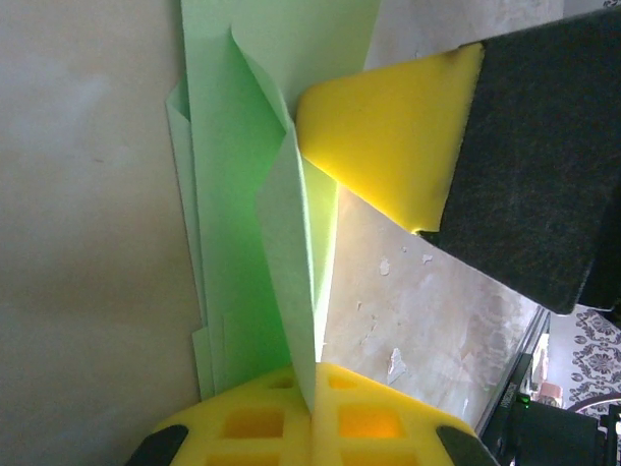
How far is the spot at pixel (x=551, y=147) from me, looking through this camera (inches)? 2.7 inches
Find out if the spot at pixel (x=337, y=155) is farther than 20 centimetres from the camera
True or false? false
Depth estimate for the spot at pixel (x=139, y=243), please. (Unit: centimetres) 6.6 centimetres
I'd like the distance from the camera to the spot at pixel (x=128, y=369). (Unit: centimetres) 6.5 centimetres
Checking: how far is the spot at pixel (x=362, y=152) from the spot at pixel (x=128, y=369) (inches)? 2.3 inches
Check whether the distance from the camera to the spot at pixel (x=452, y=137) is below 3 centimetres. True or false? false
